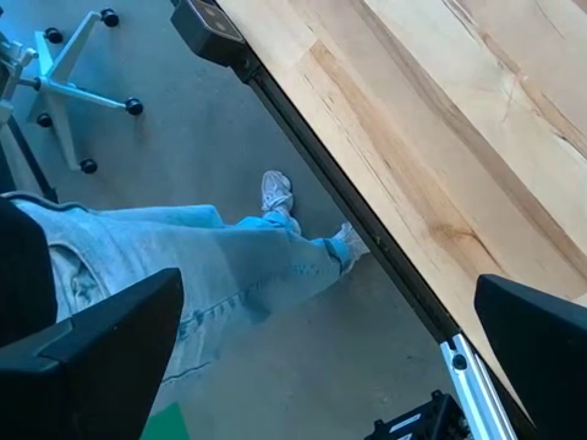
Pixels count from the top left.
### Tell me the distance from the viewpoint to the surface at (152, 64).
about 1.59 metres

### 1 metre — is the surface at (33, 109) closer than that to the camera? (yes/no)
no

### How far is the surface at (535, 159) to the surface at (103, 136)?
about 1.85 metres

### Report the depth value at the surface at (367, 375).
about 1.21 metres

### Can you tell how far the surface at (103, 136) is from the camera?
about 1.78 metres

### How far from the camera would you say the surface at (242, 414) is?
about 1.48 metres

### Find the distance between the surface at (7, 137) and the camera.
about 2.18 metres

